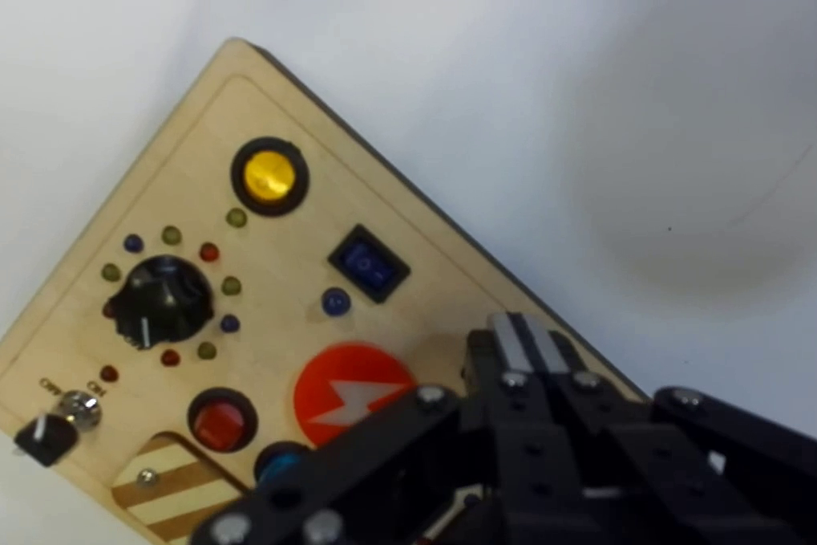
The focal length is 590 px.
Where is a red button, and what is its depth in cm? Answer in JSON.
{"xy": [220, 416], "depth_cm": 18.1}
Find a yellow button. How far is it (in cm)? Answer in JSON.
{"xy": [270, 175], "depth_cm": 16.7}
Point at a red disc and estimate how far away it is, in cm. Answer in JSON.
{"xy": [352, 380], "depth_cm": 18.1}
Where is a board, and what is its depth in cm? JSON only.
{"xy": [266, 291], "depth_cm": 17.7}
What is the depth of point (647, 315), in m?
0.199
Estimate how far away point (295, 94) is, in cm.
16.4
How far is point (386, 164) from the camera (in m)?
0.174
